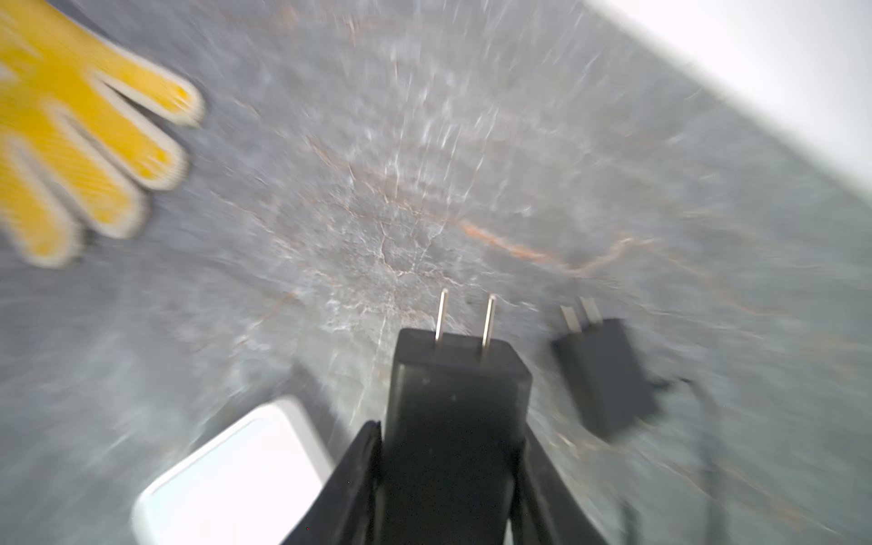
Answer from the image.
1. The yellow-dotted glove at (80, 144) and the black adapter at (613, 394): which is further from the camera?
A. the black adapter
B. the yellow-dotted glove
B.
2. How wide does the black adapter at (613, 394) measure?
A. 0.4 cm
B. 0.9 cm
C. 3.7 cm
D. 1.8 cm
C.
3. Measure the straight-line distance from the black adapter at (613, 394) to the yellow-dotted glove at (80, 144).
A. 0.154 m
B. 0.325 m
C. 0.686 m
B.
